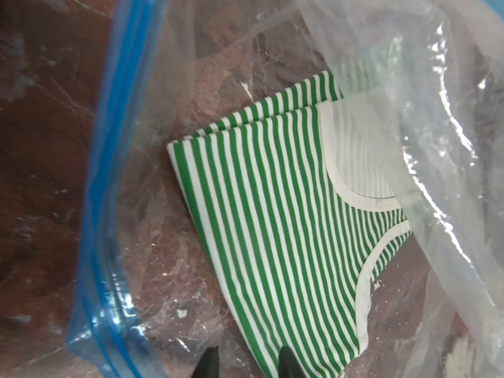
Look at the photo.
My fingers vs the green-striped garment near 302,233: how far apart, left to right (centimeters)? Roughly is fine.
right: 4 centimeters
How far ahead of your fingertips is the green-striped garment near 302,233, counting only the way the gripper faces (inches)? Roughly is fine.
about 4 inches
